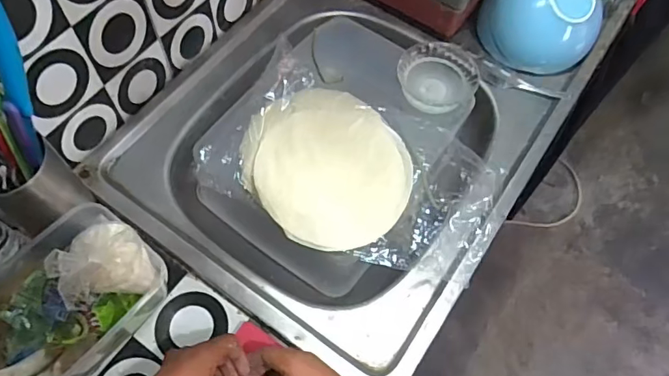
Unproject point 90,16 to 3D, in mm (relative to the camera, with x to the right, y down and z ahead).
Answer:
(-279, -195, 558)

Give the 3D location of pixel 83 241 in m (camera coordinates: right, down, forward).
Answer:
(-0.261, 0.055, 0.501)

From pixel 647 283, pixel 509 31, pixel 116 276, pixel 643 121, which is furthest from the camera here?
pixel 643 121

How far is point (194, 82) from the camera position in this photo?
29.21 inches

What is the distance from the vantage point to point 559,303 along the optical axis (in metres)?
1.493

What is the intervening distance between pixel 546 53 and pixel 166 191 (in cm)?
61.2

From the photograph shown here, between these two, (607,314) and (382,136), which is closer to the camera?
(382,136)

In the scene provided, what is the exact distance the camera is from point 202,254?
2.012 ft

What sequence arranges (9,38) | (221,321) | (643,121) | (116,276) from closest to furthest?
(9,38)
(116,276)
(221,321)
(643,121)

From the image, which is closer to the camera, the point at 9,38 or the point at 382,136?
the point at 9,38

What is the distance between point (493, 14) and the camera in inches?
31.54

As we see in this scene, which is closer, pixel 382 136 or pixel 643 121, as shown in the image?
pixel 382 136

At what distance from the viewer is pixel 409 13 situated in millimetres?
822

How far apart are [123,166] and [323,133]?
11.10 inches

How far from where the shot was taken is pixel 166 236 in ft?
2.035

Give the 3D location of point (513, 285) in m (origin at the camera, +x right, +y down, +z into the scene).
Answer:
(0.538, 0.298, 1.501)

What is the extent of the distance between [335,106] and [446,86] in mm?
167

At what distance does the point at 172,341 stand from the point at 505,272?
1177 millimetres

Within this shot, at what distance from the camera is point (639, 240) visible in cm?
164.7

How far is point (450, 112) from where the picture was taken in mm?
711

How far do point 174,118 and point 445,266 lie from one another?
435 millimetres

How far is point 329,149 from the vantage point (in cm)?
63.8

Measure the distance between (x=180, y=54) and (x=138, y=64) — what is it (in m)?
0.083
